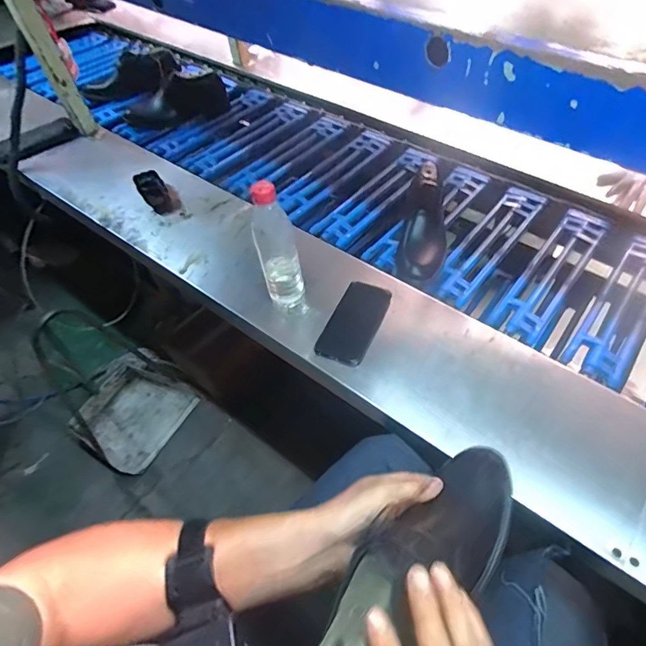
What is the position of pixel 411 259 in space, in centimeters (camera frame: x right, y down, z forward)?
(17.7, -12.5, 86.9)

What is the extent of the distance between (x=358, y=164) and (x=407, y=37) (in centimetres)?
72.5

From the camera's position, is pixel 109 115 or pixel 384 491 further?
pixel 109 115

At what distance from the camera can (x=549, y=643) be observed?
16.42 inches

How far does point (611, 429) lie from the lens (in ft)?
1.951

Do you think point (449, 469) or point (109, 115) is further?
point (109, 115)

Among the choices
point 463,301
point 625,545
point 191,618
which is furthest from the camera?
point 463,301

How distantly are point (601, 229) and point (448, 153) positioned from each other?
0.458 metres

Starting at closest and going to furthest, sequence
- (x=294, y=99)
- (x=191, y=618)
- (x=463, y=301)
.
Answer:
1. (x=191, y=618)
2. (x=463, y=301)
3. (x=294, y=99)

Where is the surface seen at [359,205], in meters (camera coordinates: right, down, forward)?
(0.091, -0.282, 1.075)

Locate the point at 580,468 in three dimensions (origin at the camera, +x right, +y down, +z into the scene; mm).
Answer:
(351, 199, 565)

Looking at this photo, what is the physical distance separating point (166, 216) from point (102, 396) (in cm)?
98.0

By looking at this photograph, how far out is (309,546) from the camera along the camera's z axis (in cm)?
36.8

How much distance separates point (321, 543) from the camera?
0.370 metres

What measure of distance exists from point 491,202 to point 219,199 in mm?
639

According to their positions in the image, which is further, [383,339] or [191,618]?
[383,339]

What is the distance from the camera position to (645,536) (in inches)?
20.03

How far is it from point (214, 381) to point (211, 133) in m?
0.817

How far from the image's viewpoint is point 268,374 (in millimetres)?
1547

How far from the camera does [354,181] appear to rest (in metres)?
1.165

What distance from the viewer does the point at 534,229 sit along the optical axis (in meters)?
0.948

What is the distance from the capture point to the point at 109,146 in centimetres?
130.8

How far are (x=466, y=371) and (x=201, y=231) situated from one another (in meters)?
0.637
